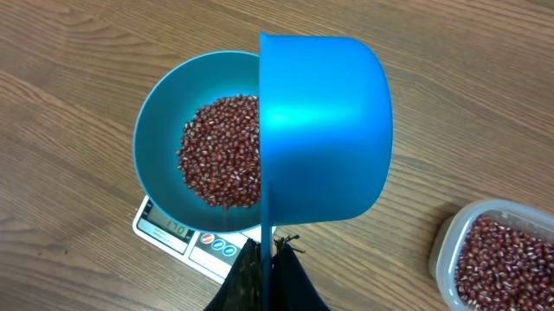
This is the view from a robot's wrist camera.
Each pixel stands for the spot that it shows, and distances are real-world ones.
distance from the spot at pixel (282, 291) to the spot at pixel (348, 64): 72mm
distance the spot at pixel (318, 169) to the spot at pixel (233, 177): 205mm
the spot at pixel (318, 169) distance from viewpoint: 88mm
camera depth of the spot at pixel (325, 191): 91mm
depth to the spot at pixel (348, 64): 93mm
